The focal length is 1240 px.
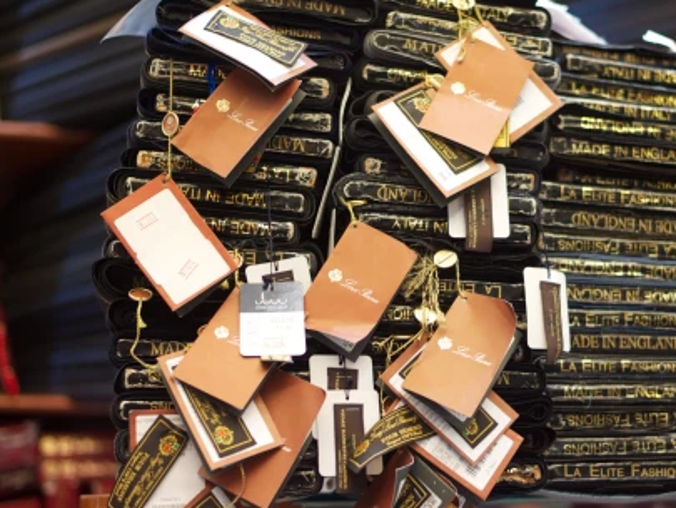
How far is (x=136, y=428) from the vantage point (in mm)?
1130

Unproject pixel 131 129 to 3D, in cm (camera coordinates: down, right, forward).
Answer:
(-12, -20, 123)

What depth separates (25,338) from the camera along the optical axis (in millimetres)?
2773

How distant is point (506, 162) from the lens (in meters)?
1.30

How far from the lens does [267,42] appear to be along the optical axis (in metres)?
1.21

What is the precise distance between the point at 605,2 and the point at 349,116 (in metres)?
1.54

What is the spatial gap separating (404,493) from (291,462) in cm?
12

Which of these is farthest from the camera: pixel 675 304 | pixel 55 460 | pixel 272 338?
pixel 55 460

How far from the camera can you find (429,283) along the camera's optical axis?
4.04ft

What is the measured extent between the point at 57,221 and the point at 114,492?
169 cm

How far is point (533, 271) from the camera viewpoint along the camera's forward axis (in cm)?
127

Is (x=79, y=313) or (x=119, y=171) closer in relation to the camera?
(x=119, y=171)

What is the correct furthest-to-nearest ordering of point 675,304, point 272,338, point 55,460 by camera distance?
point 55,460 → point 675,304 → point 272,338

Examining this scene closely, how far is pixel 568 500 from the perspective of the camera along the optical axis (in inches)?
51.4

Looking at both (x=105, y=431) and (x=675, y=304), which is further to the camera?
(x=105, y=431)

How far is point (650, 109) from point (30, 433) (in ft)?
5.01

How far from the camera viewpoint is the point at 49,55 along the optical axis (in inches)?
104

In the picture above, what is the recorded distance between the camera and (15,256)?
2828 millimetres

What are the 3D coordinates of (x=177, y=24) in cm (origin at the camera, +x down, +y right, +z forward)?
(-23, -16, 125)

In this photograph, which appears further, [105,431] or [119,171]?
[105,431]

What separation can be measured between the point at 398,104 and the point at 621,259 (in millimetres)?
327

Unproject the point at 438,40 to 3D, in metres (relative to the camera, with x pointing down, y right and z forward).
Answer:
(-0.23, 0.11, 1.31)

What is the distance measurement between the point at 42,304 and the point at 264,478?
1.66 meters
